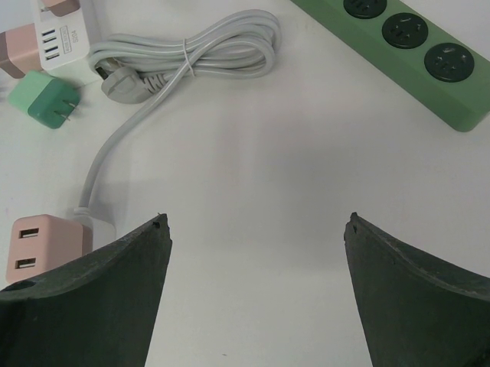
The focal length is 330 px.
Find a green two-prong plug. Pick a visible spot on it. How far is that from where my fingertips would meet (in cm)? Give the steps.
Where the fingertips would meet: pixel (258, 221), depth ≈ 14.9 cm
Green two-prong plug: pixel (43, 95), depth ≈ 29.2 cm
Forward = object depth − fingertip depth = 29.2 − 14.9 = 14.3 cm
Right of the fingertips ≈ -19.3 cm
Down from the fingertips ≈ -9.5 cm
Straight-line distance = √(forward² + right² + down²) = √(14.3² + (-19.3)² + (-9.5)²) = 25.8 cm
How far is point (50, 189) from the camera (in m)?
0.290
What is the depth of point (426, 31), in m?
0.266
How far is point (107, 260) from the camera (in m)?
0.092
